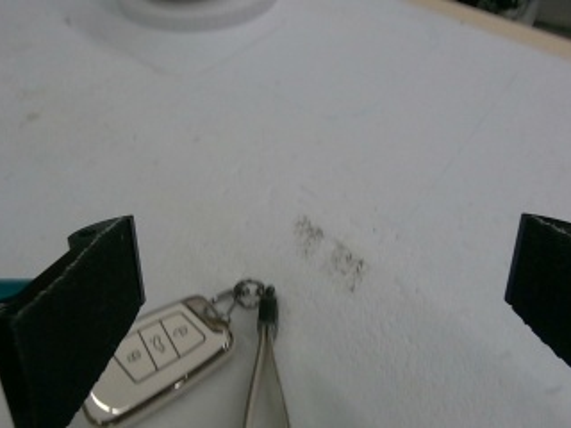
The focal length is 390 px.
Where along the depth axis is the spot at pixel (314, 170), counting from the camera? Approx. 10 inches
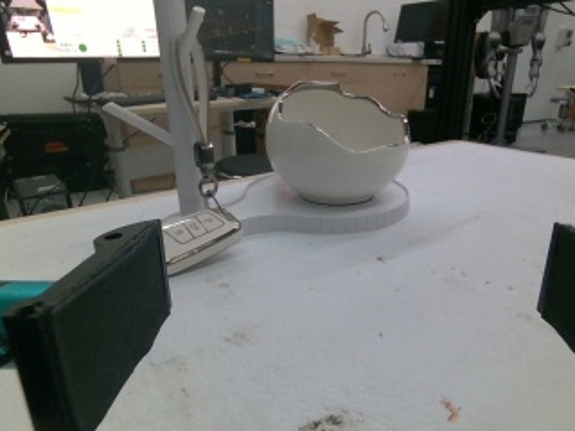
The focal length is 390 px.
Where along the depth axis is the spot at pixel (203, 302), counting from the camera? Approx. 10 inches
